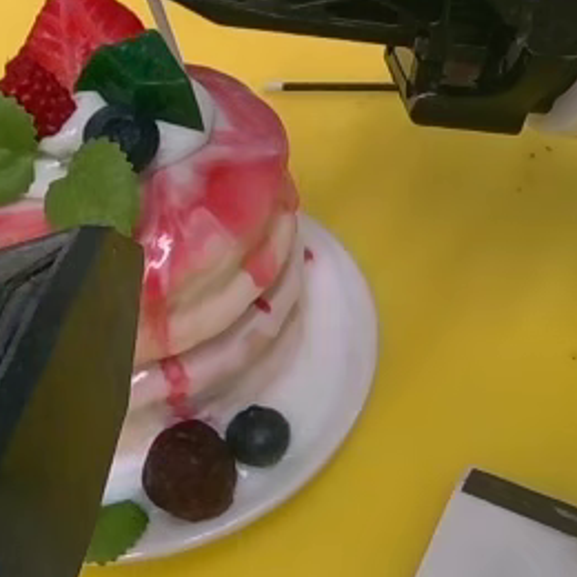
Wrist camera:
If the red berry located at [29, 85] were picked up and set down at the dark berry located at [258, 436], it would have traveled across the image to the right.
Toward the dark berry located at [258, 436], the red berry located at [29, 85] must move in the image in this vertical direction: down.
